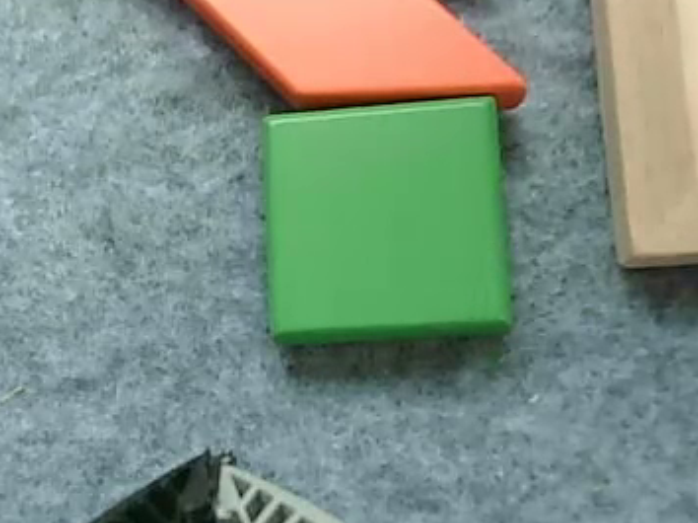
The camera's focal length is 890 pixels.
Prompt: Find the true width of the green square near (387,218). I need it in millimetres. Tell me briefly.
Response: From the image, the width of the green square near (387,218) is estimated at 34 millimetres.

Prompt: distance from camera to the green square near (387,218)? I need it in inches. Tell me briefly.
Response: From the lens, the green square near (387,218) is about 5.1 inches away.

